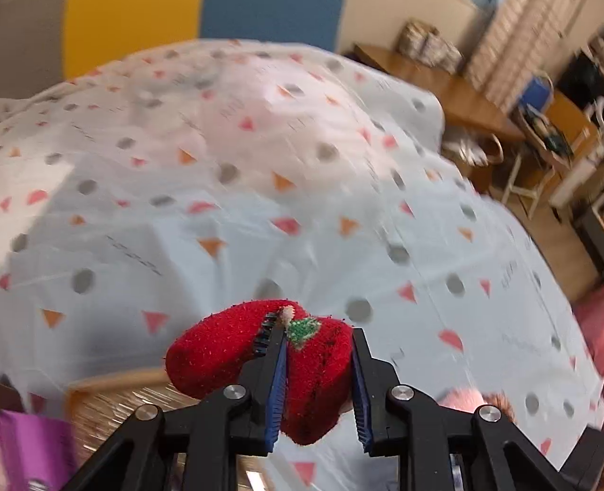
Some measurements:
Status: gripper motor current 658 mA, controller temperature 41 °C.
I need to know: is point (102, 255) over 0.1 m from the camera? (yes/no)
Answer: yes
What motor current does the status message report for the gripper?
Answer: 658 mA
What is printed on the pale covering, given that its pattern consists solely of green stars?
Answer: It has no green stars; it has grey dots and red and orange shapes.
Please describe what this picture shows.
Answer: A black two-fingered gripper holds a fuzzy red object with a green patch above a pale covering patterned with dots and triangles, with a wooden table and other furniture in the background.
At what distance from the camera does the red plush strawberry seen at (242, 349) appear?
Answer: The depth is 0.121 m.
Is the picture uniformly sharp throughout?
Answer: No, some areas are blurred.
